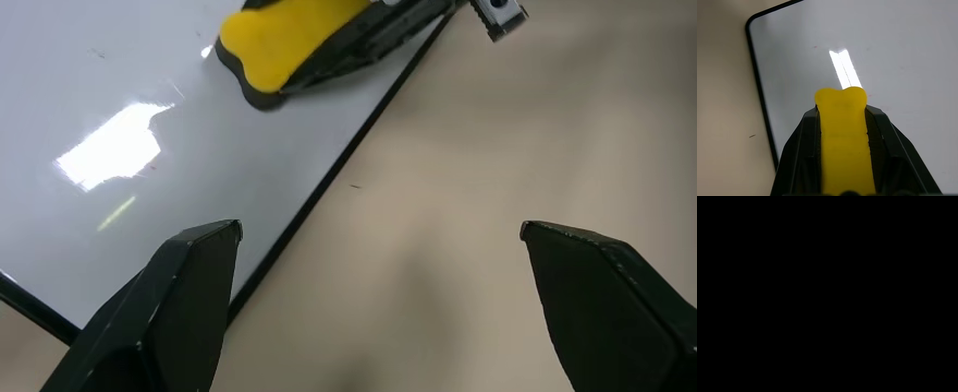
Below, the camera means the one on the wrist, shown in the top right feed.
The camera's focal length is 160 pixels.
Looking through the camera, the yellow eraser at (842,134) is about 8.1 centimeters away.
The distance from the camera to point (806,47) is 17.7 centimeters.
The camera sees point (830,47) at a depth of 17.5 centimeters.
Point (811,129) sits 7.2 centimeters from the camera.
